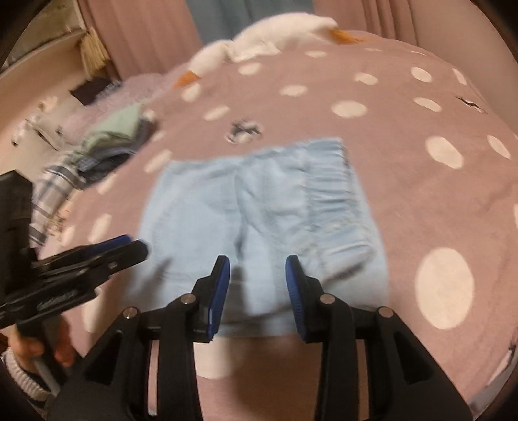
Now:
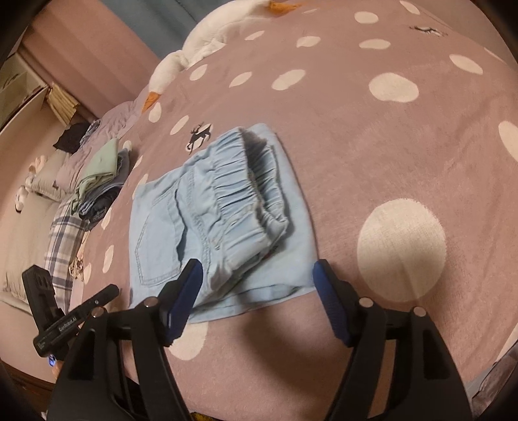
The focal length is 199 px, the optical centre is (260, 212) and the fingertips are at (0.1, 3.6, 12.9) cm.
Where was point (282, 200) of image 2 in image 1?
[364, 224]
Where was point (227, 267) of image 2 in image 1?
[322, 275]
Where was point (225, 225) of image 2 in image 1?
[318, 231]
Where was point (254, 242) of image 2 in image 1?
[359, 253]
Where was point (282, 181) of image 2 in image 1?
[359, 206]
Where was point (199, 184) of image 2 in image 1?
[282, 180]
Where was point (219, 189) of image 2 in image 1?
[314, 192]
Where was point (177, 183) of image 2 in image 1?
[240, 172]
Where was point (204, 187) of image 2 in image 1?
[292, 185]
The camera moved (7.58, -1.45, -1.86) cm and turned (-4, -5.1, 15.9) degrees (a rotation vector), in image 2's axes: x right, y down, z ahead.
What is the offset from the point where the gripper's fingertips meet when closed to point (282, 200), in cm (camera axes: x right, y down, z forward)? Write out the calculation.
Match in image 1: (364, 224)
Lens distortion: too large to triangulate
Estimated depth ≈ 15.3 cm
Right of the camera = (x - centre x) · depth / focal length = (282 - 260) · 15.3 / 199 = 1.7 cm
Down from the camera = (y - centre y) · depth / focal length = (200 - 212) · 15.3 / 199 = -0.9 cm
Offset = (right, down, depth) - fingertips = (1.7, -0.9, 15.3) - (0.1, 3.6, 12.9) = (1.6, -4.5, 2.4) cm
Would closing now pinch that exact spot? no
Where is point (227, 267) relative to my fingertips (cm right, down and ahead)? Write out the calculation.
Match in image 1: (322, 275)
Lens distortion: small
Corrected for the turn = (322, 275) rotated by (4, 5.1, -15.9) degrees = (354, 240)
Disparity in x = 354 - 227 = 127 px
Pixels from centre = 354 - 260 = 94 px
Depth = (focal length · move right - pixels from centre · move ahead) / disparity = (199 · 7.58 - 94 · (-1.86)) / 127 = (1508.42 - (-174.84)) / 127 = 1683.26 / 127 = 13.3 cm
Right of the camera ≈ -2.3 cm
Down from the camera ≈ 3.8 cm
Offset = (right, down, depth) - fingertips = (-2.3, 3.8, 13.3) - (0.1, 3.6, 12.9) = (-2.4, 0.2, 0.4) cm
Would closing now pinch that exact spot? maybe
